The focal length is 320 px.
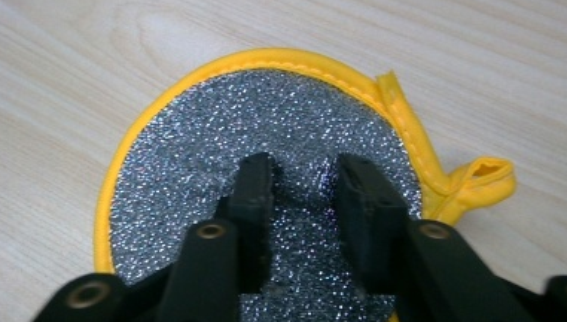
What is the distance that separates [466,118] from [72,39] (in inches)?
7.27

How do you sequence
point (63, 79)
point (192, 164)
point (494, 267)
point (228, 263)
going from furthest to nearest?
point (63, 79), point (494, 267), point (192, 164), point (228, 263)

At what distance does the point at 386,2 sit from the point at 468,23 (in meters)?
0.04

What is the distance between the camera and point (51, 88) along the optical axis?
147 millimetres

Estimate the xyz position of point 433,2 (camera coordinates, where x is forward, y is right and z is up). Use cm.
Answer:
(15.1, 7.0, 7.4)

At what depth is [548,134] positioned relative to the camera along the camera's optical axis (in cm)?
13.5

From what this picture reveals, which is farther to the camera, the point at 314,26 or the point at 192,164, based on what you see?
the point at 314,26

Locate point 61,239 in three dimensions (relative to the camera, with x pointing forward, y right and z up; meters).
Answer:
(0.132, -0.092, -0.033)

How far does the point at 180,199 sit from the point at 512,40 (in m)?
0.16

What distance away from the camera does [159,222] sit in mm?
97

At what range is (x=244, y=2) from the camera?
154 millimetres

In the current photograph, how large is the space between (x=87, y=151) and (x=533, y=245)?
186 millimetres

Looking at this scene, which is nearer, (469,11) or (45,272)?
(45,272)

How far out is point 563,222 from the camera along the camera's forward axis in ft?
0.42

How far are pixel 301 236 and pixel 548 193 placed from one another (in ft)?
0.35

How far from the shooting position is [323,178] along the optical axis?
0.320 feet

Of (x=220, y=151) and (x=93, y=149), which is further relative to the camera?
(x=93, y=149)

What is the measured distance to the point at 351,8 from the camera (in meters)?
0.15

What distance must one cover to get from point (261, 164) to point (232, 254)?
3.4 cm

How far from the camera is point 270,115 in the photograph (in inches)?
4.08

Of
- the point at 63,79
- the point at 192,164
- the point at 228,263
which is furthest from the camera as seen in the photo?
the point at 63,79

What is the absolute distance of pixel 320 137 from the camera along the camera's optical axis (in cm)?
10.1

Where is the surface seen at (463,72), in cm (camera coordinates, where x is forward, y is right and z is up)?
(14.3, 7.9, 3.9)
